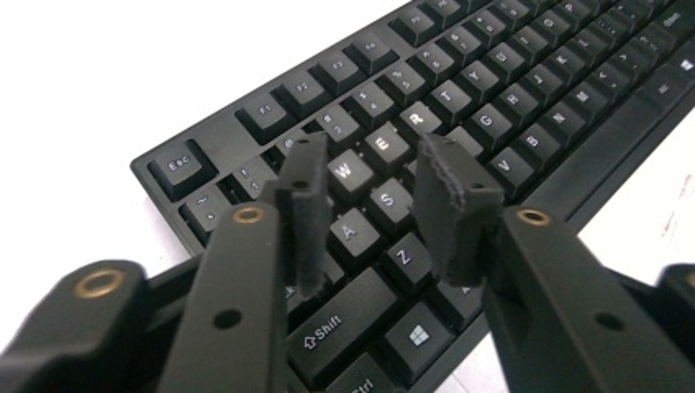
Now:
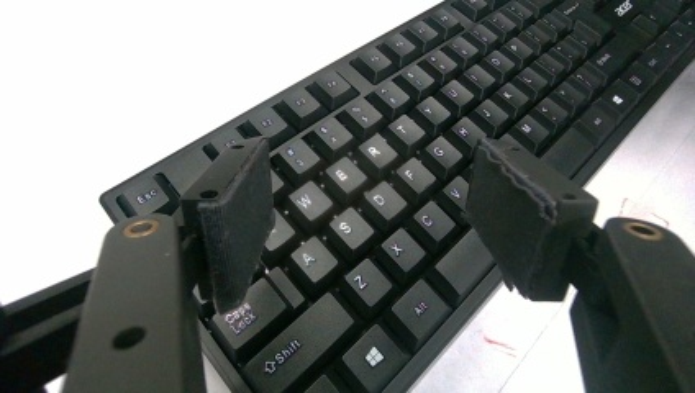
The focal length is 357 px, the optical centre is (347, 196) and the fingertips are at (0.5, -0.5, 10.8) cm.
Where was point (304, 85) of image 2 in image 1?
[340, 48]
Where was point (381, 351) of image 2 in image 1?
[426, 329]
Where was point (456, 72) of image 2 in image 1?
[504, 35]
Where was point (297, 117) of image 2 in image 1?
[333, 81]
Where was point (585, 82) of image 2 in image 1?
[650, 45]
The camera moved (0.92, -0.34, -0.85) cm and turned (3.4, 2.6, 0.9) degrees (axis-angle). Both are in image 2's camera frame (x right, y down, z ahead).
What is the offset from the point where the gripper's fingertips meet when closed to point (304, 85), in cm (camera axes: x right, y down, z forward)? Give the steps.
Match in image 1: (340, 48)
Lens distortion: small
Corrected for the turn = (340, 48) rotated by (-3.4, -2.6, -0.9) degrees = (322, 72)
Shift in x = 322 - 304 = 18 px
Pixels from centre = 322 - 347 = -25 px
Depth = (focal length * move right - pixels from centre * move ahead) / shift = (357 * 0.92 - (-25) * (-0.85)) / 18 = (328.44 - 21.25) / 18 = 307.19 / 18 = 17.1 cm
Right of the camera = (x - centre x) * depth / focal length = (304 - 347) * 17.1 / 357 = -2.1 cm
Down from the camera = (y - centre y) * depth / focal length = (85 - 196) * 17.1 / 357 = -5.3 cm
From the fingertips = (right, down, depth) - fingertips = (-2.1, -5.3, 17.1) - (0.5, -0.5, 10.8) = (-2.6, -4.8, 6.3) cm
Between the fingers? no
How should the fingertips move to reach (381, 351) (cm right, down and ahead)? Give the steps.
Match in image 1: (426, 329)
Lens distortion: small
Corrected for the turn = (426, 329) rotated by (-3.4, -2.6, -0.9) degrees = (413, 351)
Shift in x = 413 - 381 = 32 px
Pixels from centre = 413 - 347 = 66 px
Depth = (focal length * move right - pixels from centre * move ahead) / shift = (357 * 0.92 - 66 * (-0.85)) / 32 = (328.44 - (-56.1)) / 32 = 384.54 / 32 = 12.0 cm
Right of the camera = (x - centre x) * depth / focal length = (381 - 347) * 12.0 / 357 = 1.1 cm
Down from the camera = (y - centre y) * depth / focal length = (351 - 196) * 12.0 / 357 = 5.2 cm
From the fingertips = (right, down, depth) - fingertips = (1.1, 5.2, 12.0) - (0.5, -0.5, 10.8) = (0.6, 5.7, 1.2) cm
Between the fingers? no
